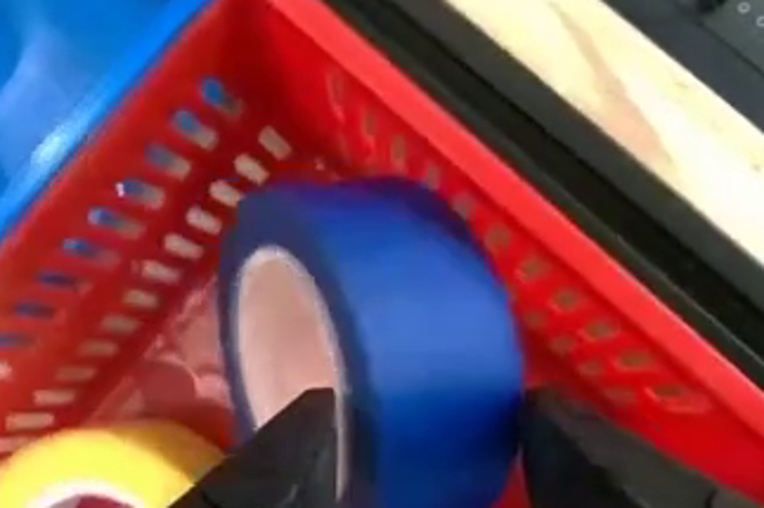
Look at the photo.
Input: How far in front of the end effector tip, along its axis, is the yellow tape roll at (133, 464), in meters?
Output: 0.026 meters.
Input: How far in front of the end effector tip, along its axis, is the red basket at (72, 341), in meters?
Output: 0.039 meters.
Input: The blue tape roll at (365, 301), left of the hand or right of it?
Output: Left.
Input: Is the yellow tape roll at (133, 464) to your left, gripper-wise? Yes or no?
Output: Yes.
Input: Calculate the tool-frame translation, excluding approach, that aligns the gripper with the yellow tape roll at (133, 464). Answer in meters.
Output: 0.054 meters left, then 0.026 meters down.
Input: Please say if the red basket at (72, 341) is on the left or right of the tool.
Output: Left.
